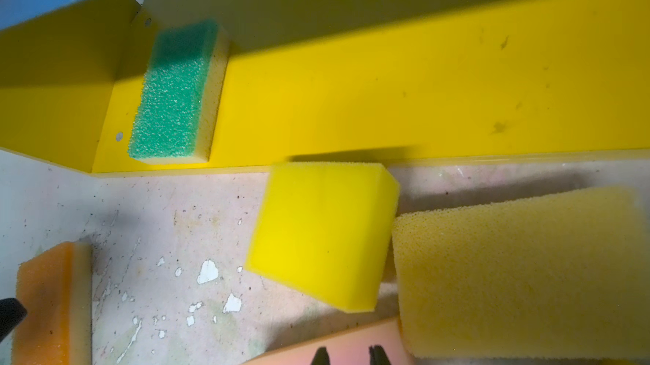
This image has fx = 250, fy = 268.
how much do we shift the wrist sideways to center the fingers on the green sponge at (x=177, y=111)
Give it in metres. Just the number. Use signs: + is right.
-0.135
Where do I need to move, side to side and up and down, to be pointing at the bright yellow sponge at (x=319, y=246), in metres? Just the number. Use signs: + is right and up.
(-0.013, 0.011)
After going 0.1 m forward, am I still short of the green sponge at (x=177, y=111)?
Yes
How much more must the gripper move forward for its fingers to be level with the bright yellow sponge at (x=319, y=246), in metres? Just the number.
0.056
From the wrist camera's point of view, how high or low is the green sponge at (x=177, y=111) relative to the gripper's aim, in metres? Just the number. Count up as positive.
0.069
